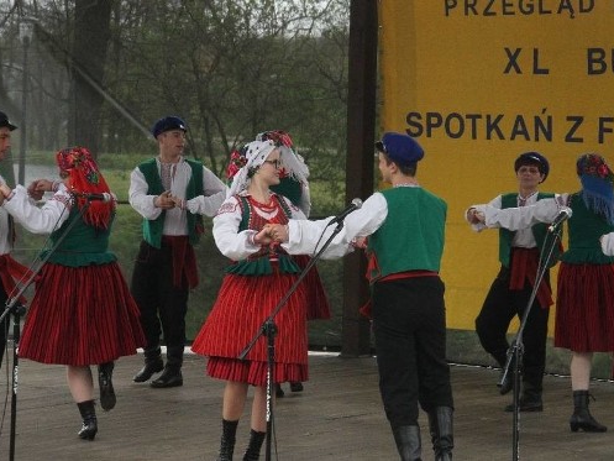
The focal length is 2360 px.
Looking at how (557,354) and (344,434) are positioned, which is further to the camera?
(557,354)

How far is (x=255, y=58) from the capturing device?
14940 mm

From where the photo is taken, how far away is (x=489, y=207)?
12.2 meters

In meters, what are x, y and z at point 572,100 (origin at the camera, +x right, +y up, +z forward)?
(1.47, 0.72, 13.08)

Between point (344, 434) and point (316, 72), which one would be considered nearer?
point (344, 434)

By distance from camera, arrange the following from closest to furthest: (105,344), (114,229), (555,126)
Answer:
(105,344)
(555,126)
(114,229)

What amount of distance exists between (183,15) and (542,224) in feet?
12.8

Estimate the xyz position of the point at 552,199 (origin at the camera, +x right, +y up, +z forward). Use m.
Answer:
(1.23, 0.15, 11.81)

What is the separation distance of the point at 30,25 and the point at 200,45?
1.33 metres

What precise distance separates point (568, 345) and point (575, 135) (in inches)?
70.3

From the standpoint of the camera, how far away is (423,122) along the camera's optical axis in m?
13.8

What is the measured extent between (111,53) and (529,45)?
135 inches

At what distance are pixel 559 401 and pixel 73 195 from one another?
347cm

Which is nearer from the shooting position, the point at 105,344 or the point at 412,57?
the point at 105,344

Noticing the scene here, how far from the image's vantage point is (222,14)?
1504 centimetres

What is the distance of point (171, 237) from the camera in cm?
1347

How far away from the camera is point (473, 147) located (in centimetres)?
1358

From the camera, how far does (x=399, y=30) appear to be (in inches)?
544

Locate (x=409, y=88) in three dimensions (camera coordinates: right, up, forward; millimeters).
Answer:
(598, 829, 13787)

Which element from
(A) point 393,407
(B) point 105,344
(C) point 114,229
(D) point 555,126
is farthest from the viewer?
(C) point 114,229

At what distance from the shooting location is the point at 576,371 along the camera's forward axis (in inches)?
456

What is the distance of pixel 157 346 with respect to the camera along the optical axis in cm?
1363

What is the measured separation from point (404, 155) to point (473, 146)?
4792 mm
